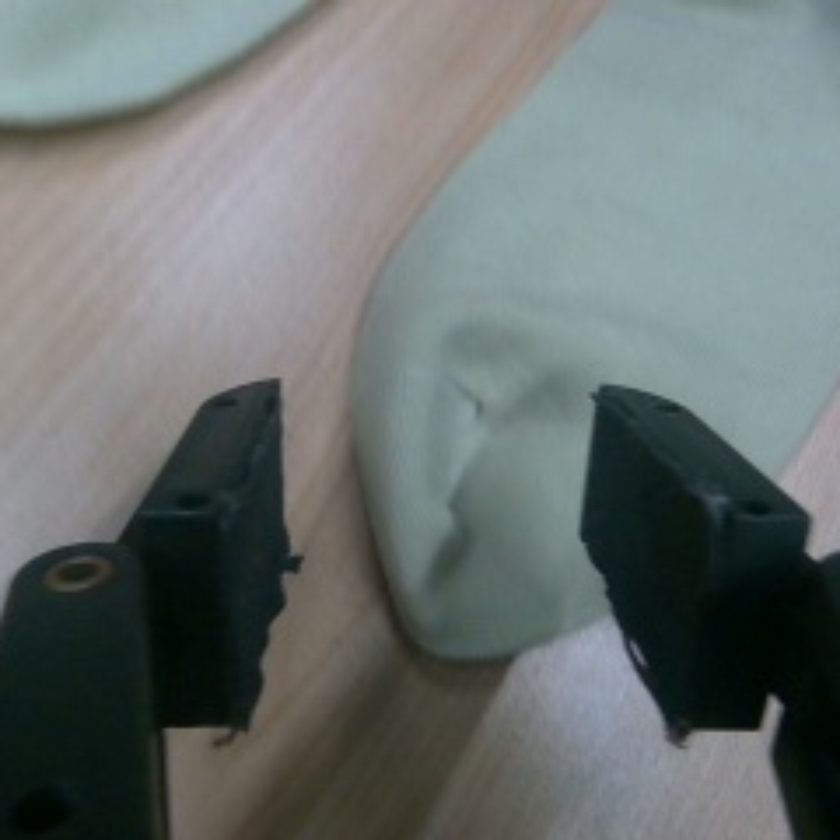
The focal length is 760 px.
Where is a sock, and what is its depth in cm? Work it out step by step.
Position in the image: (663, 239)
Edge pixels: (490, 136), (821, 406)
Size in pixels = √((821 - 490)² + (406 - 136)²) = 427 px
Real size ≈ 7.8 cm
Distance from the camera = focal length × real size / size in pixels = 760 × 7.8 / 427 = 13.9 cm
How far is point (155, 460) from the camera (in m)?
0.12
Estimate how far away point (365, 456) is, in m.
0.12
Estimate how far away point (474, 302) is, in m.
0.13
